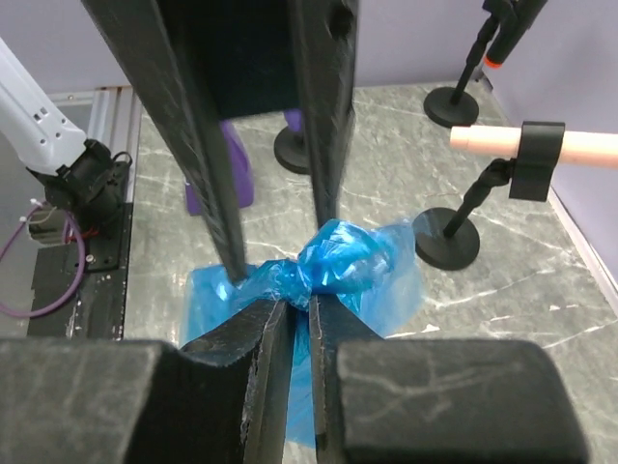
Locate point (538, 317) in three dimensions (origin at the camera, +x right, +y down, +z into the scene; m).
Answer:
(0.327, 0.129, 0.553)

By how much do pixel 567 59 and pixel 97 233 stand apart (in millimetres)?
817

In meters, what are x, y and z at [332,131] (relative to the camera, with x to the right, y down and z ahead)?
(0.005, -0.031, 0.119)

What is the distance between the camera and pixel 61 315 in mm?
508

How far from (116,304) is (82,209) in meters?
0.14

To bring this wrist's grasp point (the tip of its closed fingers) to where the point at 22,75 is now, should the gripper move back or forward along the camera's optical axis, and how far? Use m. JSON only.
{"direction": "forward", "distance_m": 0.238}

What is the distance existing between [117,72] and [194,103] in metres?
0.74

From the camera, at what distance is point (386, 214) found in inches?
24.77

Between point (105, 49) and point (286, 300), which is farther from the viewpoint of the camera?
point (105, 49)

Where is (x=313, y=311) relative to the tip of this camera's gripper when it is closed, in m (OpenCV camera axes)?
(0.005, 0.004, -0.046)

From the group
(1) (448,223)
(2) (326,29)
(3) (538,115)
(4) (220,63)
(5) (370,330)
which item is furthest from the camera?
(3) (538,115)

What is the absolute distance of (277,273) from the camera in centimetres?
11.9

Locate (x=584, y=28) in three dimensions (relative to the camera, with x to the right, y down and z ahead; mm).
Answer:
(431, -323, 603)

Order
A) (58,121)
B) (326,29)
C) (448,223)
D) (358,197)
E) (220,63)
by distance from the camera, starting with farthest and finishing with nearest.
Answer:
1. (358,197)
2. (448,223)
3. (58,121)
4. (220,63)
5. (326,29)

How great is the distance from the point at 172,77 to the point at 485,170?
1.446ft

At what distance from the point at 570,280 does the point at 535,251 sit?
0.07 m

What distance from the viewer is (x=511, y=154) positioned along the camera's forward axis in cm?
41.6

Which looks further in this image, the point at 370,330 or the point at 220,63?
the point at 220,63

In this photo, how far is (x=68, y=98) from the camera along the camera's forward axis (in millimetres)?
718

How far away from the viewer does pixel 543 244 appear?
2.032 feet

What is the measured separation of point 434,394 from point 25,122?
1.661 feet

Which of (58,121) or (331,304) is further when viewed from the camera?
(58,121)

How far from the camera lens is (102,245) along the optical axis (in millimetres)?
560

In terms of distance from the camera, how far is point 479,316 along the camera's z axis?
54.8 centimetres

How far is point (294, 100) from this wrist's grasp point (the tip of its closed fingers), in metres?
0.08

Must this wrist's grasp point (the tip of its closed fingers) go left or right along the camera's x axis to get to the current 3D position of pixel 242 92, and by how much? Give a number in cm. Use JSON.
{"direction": "left", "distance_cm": 2.5}

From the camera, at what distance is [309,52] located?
0.11 meters
